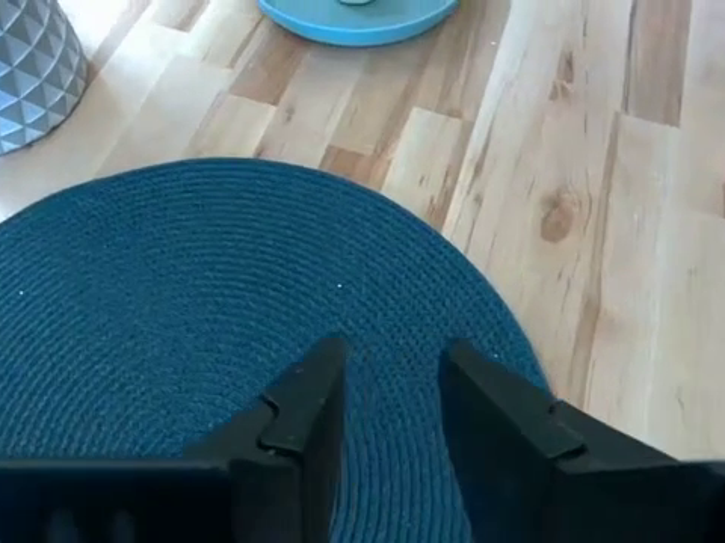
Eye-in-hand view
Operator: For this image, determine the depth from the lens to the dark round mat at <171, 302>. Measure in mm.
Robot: About 280 millimetres from the camera.
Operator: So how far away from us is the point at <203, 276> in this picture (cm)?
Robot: The depth is 28.6 centimetres.
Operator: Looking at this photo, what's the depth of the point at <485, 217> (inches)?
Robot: About 12.1 inches from the camera.
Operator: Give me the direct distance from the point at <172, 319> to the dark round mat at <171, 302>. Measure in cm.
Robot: ~1.0 centimetres
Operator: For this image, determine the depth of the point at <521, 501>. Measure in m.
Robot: 0.067 metres from the camera.
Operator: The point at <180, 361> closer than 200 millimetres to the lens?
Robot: No
